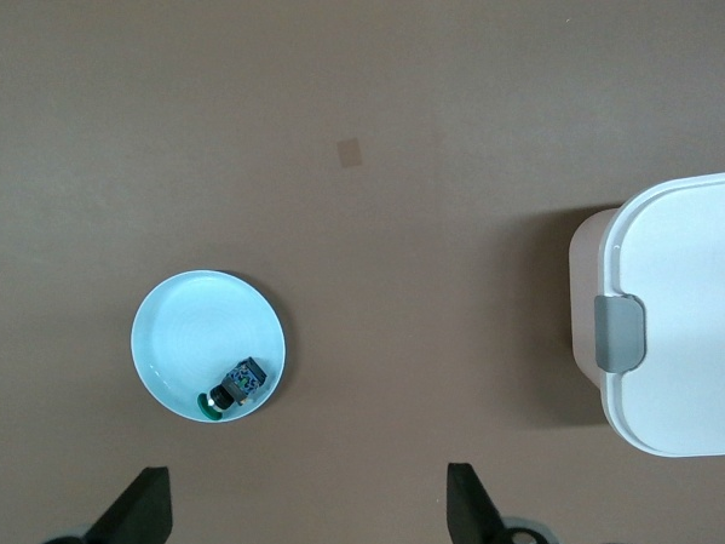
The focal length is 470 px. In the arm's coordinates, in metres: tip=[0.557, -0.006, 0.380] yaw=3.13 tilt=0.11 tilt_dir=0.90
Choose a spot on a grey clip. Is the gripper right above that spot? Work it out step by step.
Grey clip: at (620, 331)
Where the gripper would land: (355, 290)
Offset right in the image ≈ 0.220 m
Offset up in the image ≈ -0.008 m
Image right, in the arm's axes = (cos(yaw), sin(yaw)) = (cos(3.13), sin(3.13)) = (-1.000, 0.012)
Image up, in the arm's axes = (-sin(yaw), cos(yaw)) = (-0.012, -1.000)
Move = offset right × image right + offset up × image up = 0.220 × (-1.000, 0.012) + (-0.008) × (-0.012, -1.000) = (-0.220, 0.011) m
Goal = tip + move = (0.557, -0.006) + (-0.220, 0.011) = (0.337, 0.005) m
Distance to move = √((-0.220)² + 0.011²) = 0.220 m
Lined up (within 0.02 m)? 0.220 ≥ 0.02, so no
